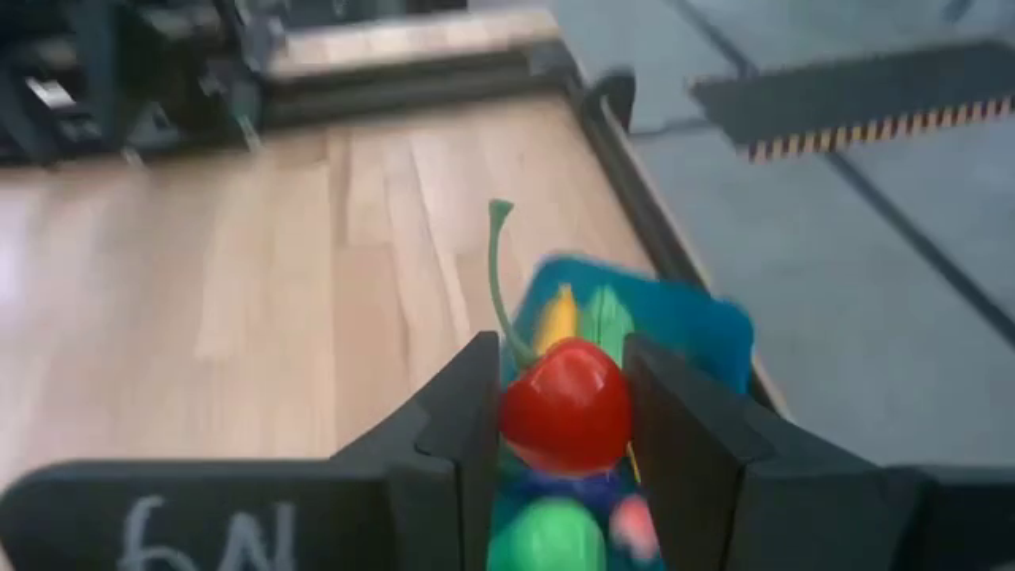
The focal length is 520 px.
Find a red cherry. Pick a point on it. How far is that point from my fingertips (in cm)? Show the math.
Where the fingertips would meet: at (557, 371), depth ~ 10.9 cm
Red cherry: at (565, 405), depth ~ 9.5 cm
Forward = object depth - fingertip depth = 9.5 - 10.9 = -1.4 cm
Right of the fingertips ~ 0.0 cm
Down from the fingertips ~ 0.4 cm
Total distance = sqrt(forward**2 + right**2 + down**2) = sqrt((-1.4)**2 + 0.0**2 + 0.4**2) = 1.5 cm
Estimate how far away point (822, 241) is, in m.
1.633
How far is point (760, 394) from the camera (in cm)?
32.0
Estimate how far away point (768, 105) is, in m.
2.111
